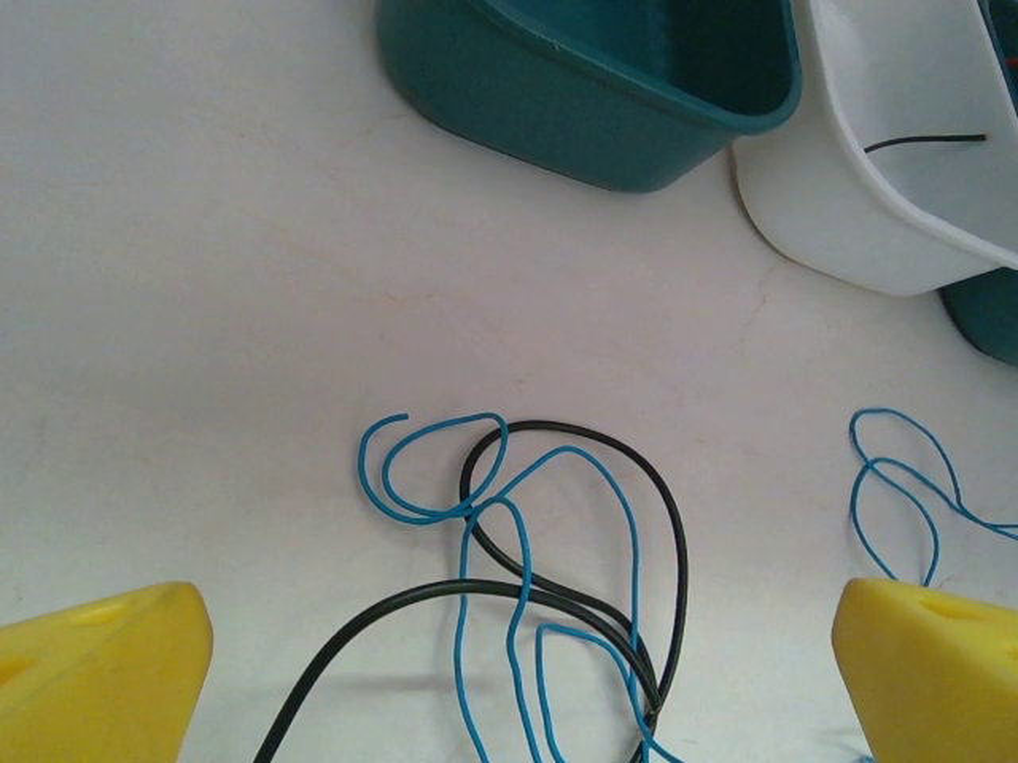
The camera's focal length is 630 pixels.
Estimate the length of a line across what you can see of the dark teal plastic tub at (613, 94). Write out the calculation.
Real size ≈ 14.5 cm
Edges: (404, 96), (799, 96)
Size in the image = 799 - 404 = 395 px
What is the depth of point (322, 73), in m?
0.22
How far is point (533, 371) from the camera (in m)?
0.22
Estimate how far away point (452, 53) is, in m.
0.19
